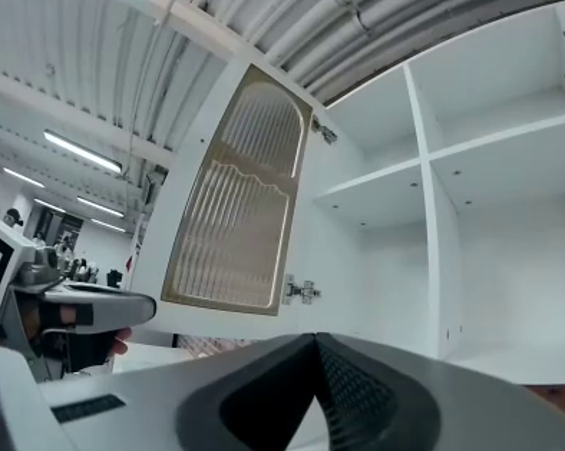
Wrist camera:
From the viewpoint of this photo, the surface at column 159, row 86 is 175 centimetres away.
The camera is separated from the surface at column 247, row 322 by 37 centimetres.
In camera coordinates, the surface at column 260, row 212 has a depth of 43 centimetres.
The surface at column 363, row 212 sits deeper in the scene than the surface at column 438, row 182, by 21 centimetres.
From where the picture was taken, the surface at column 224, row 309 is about 35 centimetres away.
